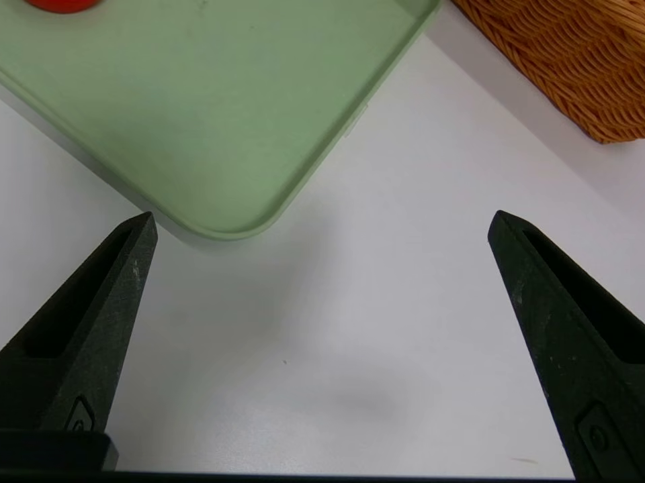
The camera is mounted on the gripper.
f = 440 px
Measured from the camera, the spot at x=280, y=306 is 22 centimeters away.
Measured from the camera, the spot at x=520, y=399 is 26 centimeters away.
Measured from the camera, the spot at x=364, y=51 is 28 centimeters away.
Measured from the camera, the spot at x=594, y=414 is 8 centimeters away.
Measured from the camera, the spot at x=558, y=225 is 32 centimeters away.
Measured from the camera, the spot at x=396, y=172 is 27 centimeters away.
